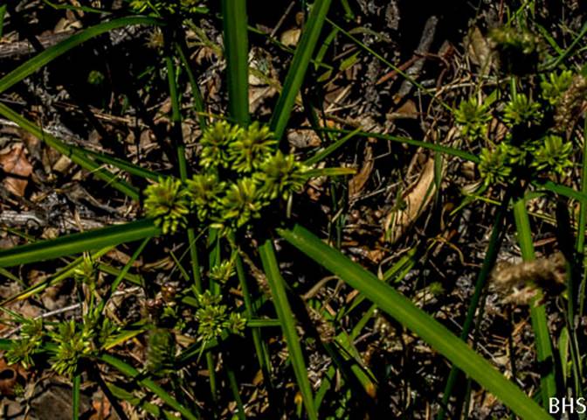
(1) Okay, and how long is the brown dried seed head at 530,277? Give it in metres.
Solution: 0.026 metres
(2) Quick one: is the brown dried seed head at 530,277 under 0.029 metres wide? Reply YES or NO.
Solution: YES
(3) How much does the dry bark piece at 411,204 measure along its longest side? Give it in metres.
Solution: 0.052 metres
